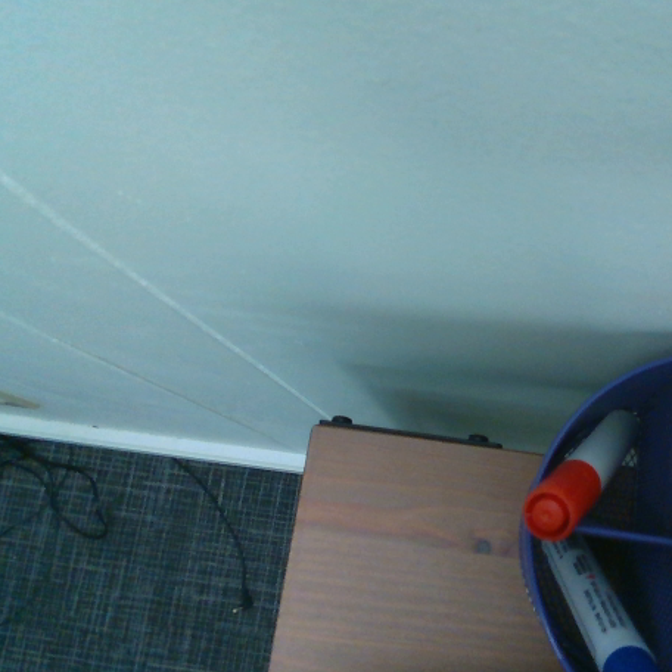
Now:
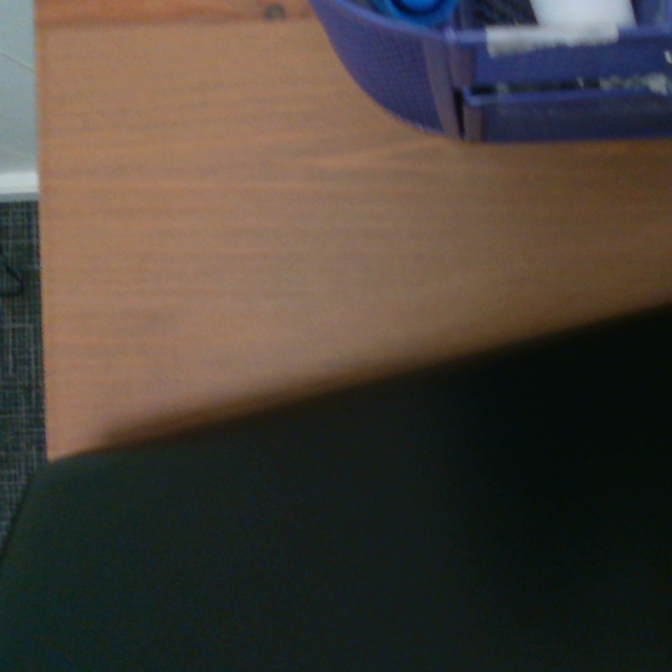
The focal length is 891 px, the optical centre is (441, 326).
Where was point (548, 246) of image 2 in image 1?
out of view
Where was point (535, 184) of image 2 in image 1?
out of view
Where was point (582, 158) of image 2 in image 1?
out of view
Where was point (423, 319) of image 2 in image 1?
out of view
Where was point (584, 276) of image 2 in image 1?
out of view
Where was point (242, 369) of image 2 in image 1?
out of view
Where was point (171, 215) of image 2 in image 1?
out of view
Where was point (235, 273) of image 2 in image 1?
out of view
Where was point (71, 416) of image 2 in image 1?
out of view
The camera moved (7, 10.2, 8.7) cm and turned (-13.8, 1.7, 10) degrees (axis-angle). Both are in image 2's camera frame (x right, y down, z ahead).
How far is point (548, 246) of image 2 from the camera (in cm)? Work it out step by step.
Match in image 1: out of view, so can't triangulate
Depth ≈ 29.8 cm
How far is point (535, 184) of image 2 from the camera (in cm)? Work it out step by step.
Match in image 1: out of view, so can't triangulate
Depth ≈ 29.9 cm
